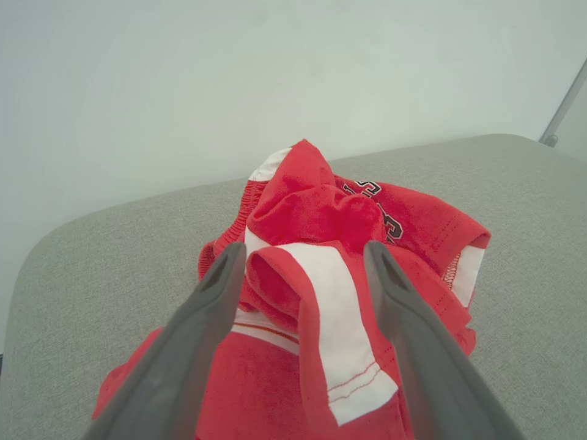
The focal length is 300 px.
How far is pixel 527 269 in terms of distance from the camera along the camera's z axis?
292 mm

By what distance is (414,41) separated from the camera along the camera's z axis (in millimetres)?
482

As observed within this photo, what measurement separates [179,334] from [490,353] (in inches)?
9.75

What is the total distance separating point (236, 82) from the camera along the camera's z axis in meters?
0.430

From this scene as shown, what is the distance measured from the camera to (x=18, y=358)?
21.7cm

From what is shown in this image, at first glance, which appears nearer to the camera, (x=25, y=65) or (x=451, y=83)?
(x=25, y=65)

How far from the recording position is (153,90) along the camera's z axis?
1.302 feet

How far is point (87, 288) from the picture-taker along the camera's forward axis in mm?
248

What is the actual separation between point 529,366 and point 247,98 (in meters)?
0.454

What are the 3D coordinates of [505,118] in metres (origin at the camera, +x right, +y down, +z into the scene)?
(0.515, -0.248, 0.693)

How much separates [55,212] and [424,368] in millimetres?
530

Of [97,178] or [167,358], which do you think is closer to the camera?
[167,358]

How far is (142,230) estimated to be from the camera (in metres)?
0.299

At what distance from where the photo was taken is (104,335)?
0.215 metres

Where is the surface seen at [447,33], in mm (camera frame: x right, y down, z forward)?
(257, -313, 492)

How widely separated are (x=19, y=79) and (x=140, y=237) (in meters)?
0.230

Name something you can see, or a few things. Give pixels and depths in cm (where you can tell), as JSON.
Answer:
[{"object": "clothing", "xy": [316, 208]}, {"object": "grey seat", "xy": [567, 244], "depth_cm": 33.1}]

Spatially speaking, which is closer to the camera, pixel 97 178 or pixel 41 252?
pixel 41 252
